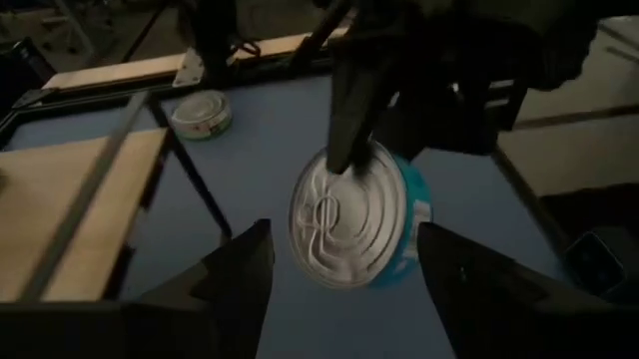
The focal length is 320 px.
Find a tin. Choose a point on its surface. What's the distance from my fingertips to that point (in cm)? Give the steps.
Where the fingertips would meet: at (351, 238), depth ≈ 11.0 cm
Tin: at (360, 216), depth ≈ 17.0 cm
Ahead = object depth - fingertip depth = 17.0 - 11.0 = 6.0 cm
Right of the fingertips ≈ 1.0 cm
Down from the fingertips ≈ -0.1 cm
Straight-line distance = √(ahead² + right² + down²) = √(6.0² + 1.0² + (-0.1)²) = 6.1 cm
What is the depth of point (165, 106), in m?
0.56
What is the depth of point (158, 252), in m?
0.35
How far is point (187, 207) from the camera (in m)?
0.39
